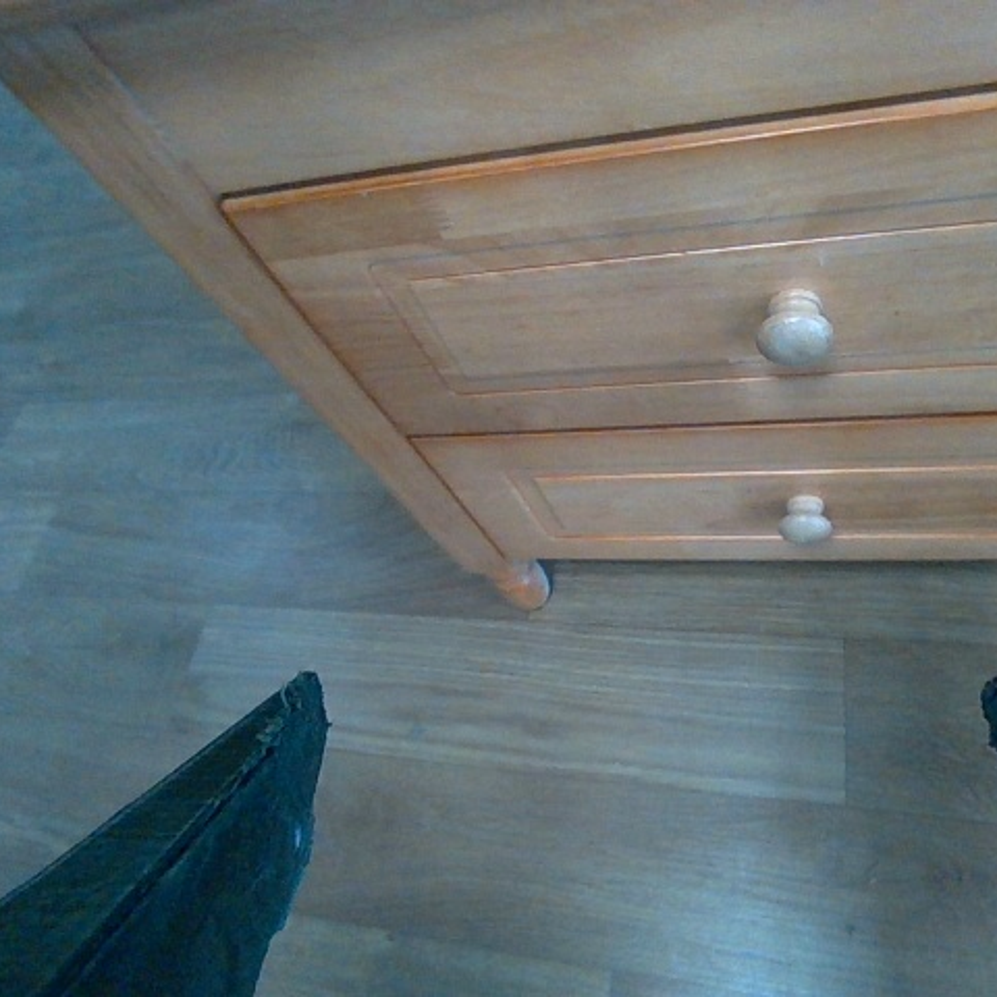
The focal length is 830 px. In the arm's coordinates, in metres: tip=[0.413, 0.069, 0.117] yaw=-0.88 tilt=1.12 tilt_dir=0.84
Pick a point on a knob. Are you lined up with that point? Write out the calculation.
Knob: pixel (798, 331)
Where the gripper would land if lowered vertically: (812, 964)
Offset right in the picture ≈ 0.031 m
Offset up in the picture ≈ 0.157 m
Picture right, in the arm's axes = (cos(yaw), sin(yaw)) = (cos(-0.88), sin(-0.88)) = (0.637, -0.771)
Picture up, in the arm's axes = (-sin(yaw), cos(yaw)) = (0.771, 0.637)
Move = offset right × picture right + offset up × picture up = 0.031 × (0.637, -0.771) + 0.157 × (0.771, 0.637) = (0.141, 0.076) m
Goal = tip + move = (0.413, 0.069) + (0.141, 0.076) = (0.554, 0.145) m
Length of the move = √(0.141² + 0.076²) = 0.160 m
Lined up (within 0.02 m)? 0.160 ≥ 0.02, so no
